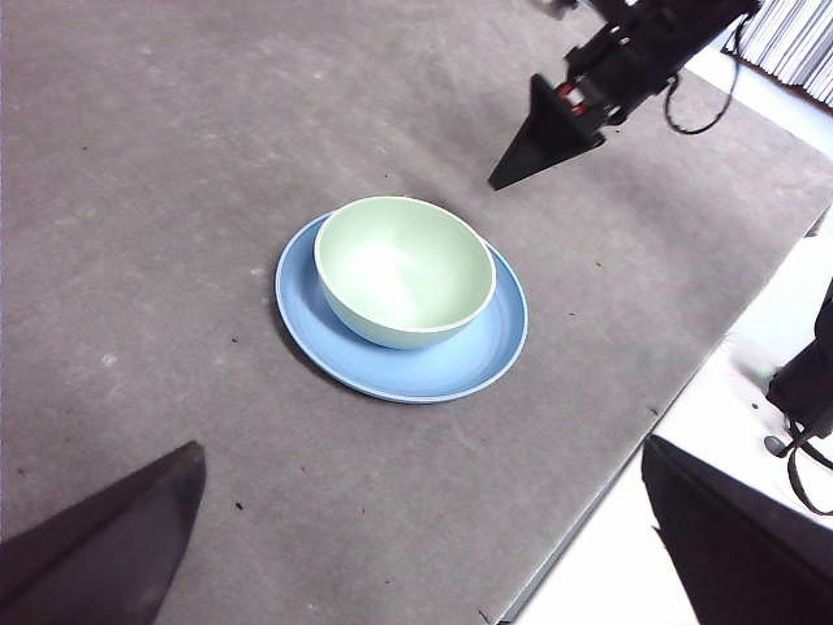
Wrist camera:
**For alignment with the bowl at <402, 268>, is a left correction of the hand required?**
yes

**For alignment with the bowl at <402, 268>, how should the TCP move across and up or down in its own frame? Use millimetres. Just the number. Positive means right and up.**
-21, -68

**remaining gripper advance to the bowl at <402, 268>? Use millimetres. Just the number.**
376

